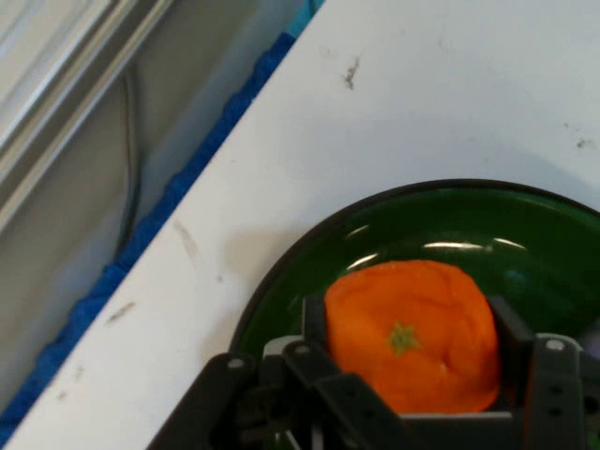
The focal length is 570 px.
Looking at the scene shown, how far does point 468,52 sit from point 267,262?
0.155 meters

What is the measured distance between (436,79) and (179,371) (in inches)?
8.09

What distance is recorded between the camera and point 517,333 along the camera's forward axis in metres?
0.149

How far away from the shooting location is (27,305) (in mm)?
567

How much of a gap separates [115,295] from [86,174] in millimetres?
259

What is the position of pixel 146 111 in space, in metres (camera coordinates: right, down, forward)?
(-0.148, -0.109, 0.550)

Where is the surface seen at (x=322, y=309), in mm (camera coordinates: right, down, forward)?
(7, 26, 170)

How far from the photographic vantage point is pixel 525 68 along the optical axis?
29.8 centimetres

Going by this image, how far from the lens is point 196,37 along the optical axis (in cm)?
54.0

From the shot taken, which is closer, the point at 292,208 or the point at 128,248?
the point at 292,208

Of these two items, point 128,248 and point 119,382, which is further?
point 128,248

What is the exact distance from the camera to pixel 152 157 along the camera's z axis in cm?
60.7

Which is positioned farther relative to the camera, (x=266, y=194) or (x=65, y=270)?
(x=65, y=270)

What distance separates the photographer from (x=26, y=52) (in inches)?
13.54

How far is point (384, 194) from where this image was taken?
277 mm

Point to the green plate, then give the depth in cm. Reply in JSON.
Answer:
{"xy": [526, 235], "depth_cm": 26.7}

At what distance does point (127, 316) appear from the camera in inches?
12.03

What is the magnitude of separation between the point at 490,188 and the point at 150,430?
207mm

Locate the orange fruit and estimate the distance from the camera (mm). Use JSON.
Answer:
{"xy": [412, 334], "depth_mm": 155}
